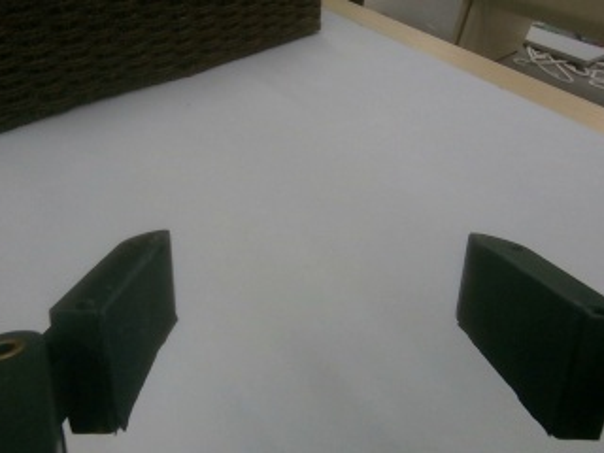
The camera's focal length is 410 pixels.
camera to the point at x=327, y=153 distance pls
33.4 cm.

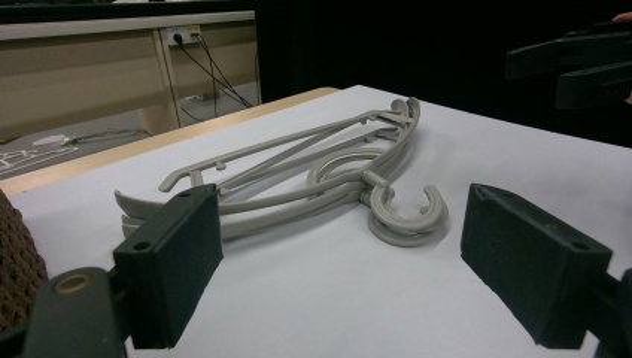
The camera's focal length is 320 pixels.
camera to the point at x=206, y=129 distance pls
54.3 cm.

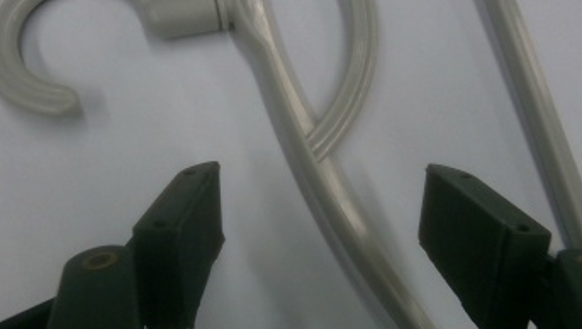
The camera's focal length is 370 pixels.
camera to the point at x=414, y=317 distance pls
11.8 cm.

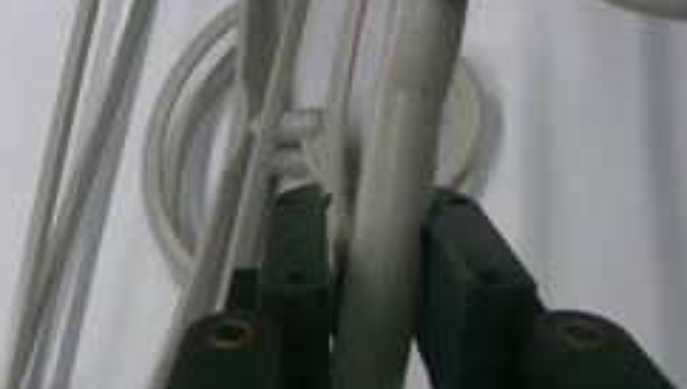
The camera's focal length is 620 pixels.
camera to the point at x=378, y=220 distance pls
9.2 cm.

